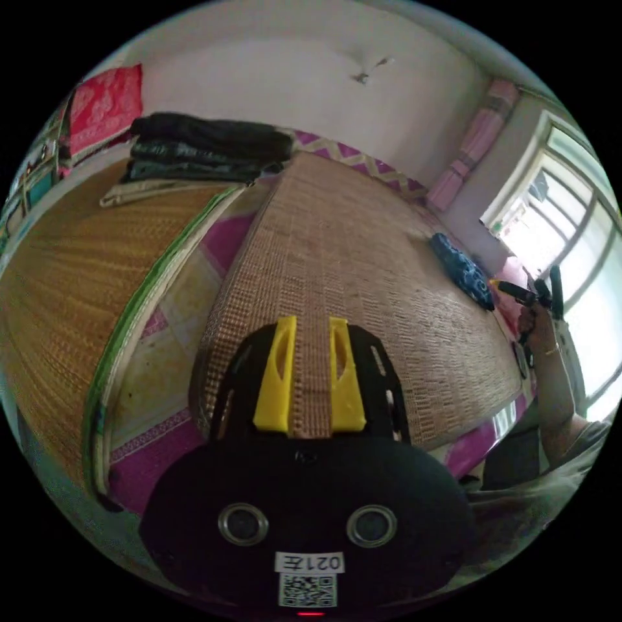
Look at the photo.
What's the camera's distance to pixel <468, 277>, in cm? 67.9 centimeters
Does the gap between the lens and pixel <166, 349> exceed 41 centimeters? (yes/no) no
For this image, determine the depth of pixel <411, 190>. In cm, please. 201.6 centimeters
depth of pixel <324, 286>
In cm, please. 38.3 centimeters
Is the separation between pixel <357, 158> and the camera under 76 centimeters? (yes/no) no
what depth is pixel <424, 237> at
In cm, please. 92.1 centimeters
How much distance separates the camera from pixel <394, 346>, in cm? 36.1 centimeters
